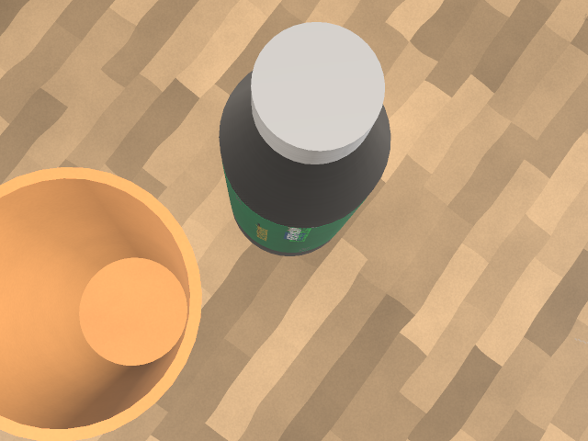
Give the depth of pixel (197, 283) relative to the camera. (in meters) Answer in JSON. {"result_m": 0.182}
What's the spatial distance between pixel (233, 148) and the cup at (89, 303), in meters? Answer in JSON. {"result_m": 0.122}
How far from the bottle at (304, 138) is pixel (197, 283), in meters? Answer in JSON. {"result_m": 0.050}
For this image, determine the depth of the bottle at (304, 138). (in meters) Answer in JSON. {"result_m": 0.157}
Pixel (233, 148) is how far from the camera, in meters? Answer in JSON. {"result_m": 0.190}
